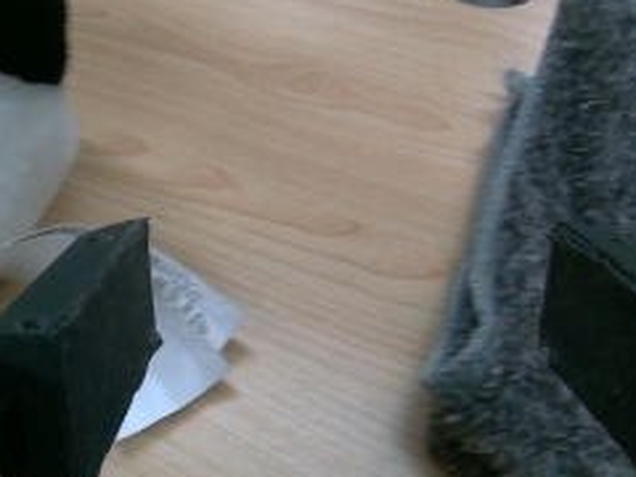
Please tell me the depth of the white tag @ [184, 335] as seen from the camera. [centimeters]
16.1 cm.
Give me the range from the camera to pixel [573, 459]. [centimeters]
12.7 cm.
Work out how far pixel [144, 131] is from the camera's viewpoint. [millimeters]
214 mm.
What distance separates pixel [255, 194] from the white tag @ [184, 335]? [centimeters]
5.7 cm.
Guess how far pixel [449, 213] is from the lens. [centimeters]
19.2 cm.
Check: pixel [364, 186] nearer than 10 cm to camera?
No.
